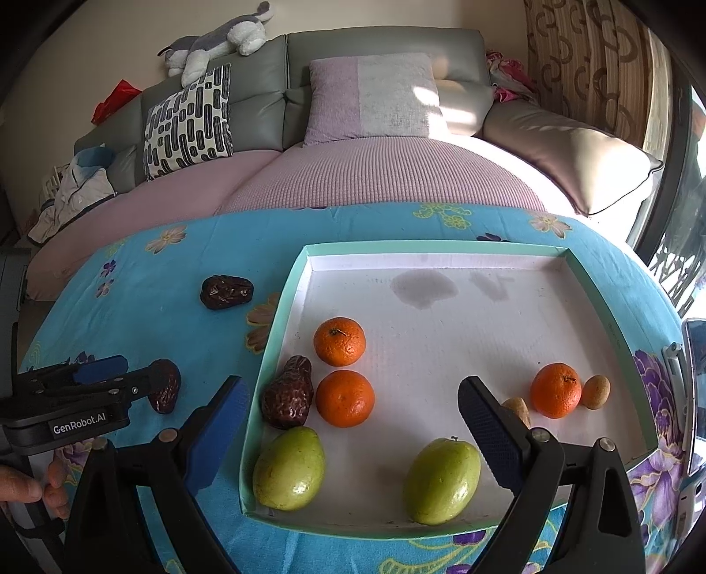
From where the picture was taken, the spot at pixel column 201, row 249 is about 0.330 meters away.
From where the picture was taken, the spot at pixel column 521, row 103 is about 0.613 meters away.
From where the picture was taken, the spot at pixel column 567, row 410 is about 0.125 meters away.
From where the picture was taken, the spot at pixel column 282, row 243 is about 0.316 meters away.
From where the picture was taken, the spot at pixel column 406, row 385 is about 0.180 meters away.
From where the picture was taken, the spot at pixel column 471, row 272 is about 0.251 meters away.
